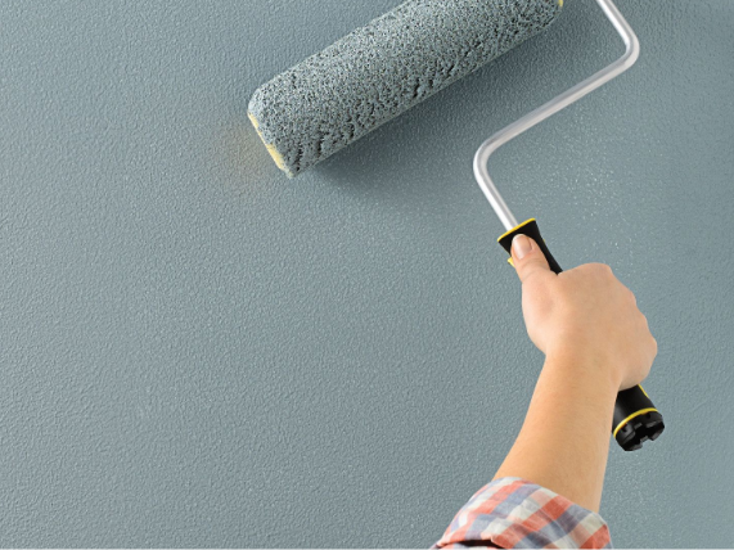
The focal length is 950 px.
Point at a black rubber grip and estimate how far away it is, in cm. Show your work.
Location: (630, 400)
Endpoints: (519, 225), (648, 438)
Span in pixels = √((648 − 519)² + (438 − 225)²) = 249 px
Real span ≈ 15.3 cm
Distance from the camera = focal length × real span / span in pixels = 950 × 15.3 / 249 = 58.4 cm
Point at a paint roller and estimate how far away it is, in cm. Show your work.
Location: (433, 64)
Endpoints: (372, 22), (661, 419)
Span in pixels = √((661 − 372)² + (419 − 22)²) = 491 px
Real span ≈ 32.6 cm
Distance from the camera = focal length × real span / span in pixels = 950 × 32.6 / 491 = 63.1 cm
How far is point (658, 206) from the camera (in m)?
0.70
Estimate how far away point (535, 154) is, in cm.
69.5
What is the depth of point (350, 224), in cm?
69.2
